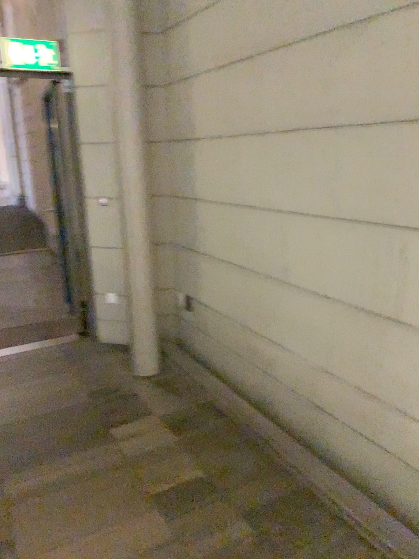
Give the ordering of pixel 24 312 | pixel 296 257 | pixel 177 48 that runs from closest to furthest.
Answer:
pixel 296 257 < pixel 177 48 < pixel 24 312

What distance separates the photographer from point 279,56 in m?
2.30

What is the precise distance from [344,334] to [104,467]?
4.52 ft

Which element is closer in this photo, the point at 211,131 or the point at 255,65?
the point at 255,65

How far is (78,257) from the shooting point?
3891 millimetres

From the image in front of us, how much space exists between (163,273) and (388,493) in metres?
2.37

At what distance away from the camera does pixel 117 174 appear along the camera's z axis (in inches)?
126

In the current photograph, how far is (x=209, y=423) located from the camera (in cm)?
272

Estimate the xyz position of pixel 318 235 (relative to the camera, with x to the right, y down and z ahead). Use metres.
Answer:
(0.54, -0.18, 2.26)

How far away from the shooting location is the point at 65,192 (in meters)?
3.85

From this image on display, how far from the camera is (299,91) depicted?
2215 millimetres

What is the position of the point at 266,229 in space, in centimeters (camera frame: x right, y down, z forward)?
(33, -25, 262)

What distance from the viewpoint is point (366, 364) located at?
211 centimetres

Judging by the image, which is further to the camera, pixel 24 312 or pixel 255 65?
pixel 24 312

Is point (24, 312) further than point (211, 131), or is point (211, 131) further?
point (24, 312)

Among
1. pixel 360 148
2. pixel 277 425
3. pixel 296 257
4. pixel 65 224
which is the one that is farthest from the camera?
pixel 65 224

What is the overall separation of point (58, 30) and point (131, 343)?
239 centimetres

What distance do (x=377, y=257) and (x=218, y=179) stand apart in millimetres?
1310

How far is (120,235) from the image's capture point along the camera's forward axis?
10.8 feet

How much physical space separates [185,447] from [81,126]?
97.3 inches

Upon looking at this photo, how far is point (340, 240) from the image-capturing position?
214cm

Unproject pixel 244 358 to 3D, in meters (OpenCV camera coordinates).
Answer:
(0.23, 0.56, 3.04)

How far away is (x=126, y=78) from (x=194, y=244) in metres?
1.19
